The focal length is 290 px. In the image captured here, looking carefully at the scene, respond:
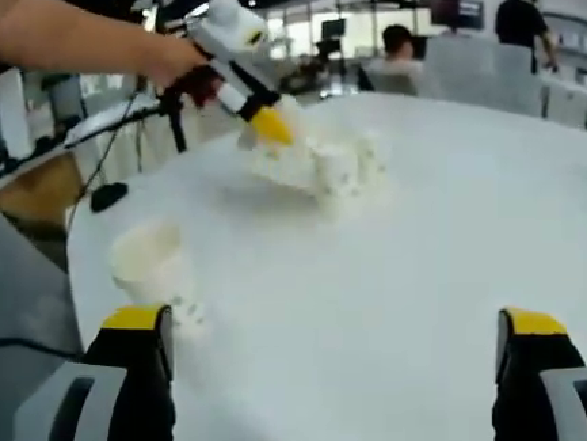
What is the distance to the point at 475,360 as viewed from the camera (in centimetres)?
17.7

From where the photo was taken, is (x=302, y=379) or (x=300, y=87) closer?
(x=302, y=379)

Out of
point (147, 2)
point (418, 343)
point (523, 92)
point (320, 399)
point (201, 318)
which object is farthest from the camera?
point (147, 2)

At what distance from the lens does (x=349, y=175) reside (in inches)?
13.87

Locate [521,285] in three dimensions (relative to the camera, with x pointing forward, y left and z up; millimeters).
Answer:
(219, -225, -75)

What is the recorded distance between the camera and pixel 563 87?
56.11 inches

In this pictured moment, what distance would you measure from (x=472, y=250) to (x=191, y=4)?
22.486 feet

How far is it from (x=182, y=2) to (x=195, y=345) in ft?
21.691

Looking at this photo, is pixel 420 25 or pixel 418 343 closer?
pixel 418 343

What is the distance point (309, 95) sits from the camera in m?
5.301

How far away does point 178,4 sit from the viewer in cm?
449.2

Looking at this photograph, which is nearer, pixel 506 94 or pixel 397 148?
pixel 397 148

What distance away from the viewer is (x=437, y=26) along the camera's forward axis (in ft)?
6.938

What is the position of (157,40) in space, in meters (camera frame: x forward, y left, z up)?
(0.261, 0.168, 0.201)

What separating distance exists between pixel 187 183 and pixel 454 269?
1.586 feet

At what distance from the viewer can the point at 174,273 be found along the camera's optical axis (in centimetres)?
19.9

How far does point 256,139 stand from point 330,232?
0.474ft

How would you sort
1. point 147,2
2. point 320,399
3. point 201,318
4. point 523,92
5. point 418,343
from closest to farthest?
point 320,399, point 418,343, point 201,318, point 523,92, point 147,2

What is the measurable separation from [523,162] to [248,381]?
0.594m

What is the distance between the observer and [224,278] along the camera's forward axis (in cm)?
30.9

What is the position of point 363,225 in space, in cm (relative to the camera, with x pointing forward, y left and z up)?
(35.4, -8.8, -0.8)

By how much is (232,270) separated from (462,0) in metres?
3.168

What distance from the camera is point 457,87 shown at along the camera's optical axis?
2.875 feet
